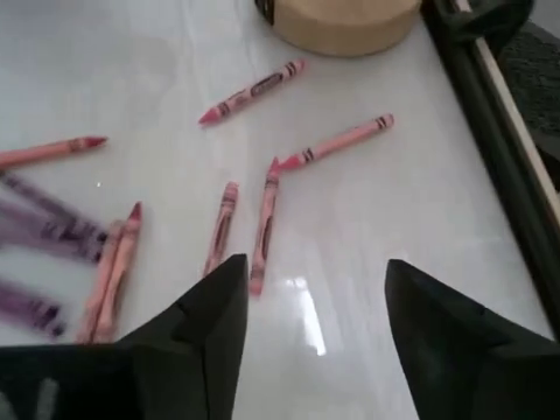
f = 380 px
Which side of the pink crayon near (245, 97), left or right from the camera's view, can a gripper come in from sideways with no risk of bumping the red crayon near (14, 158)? right
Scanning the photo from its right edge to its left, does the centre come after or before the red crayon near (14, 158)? before
